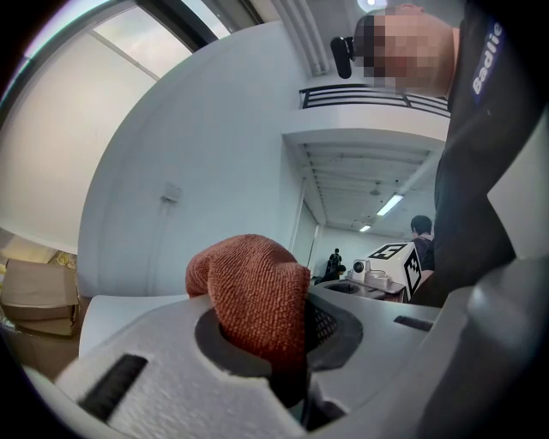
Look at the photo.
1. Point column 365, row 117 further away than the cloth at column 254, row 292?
yes
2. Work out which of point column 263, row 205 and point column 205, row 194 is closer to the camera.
In the depth comparison of point column 263, row 205 and point column 205, row 194, the closer one is point column 205, row 194.
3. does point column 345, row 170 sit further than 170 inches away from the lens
no
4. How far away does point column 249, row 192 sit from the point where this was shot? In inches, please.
Relative to the camera, point column 249, row 192 sits at a depth of 42.6 inches.
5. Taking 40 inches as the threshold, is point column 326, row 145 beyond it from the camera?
yes
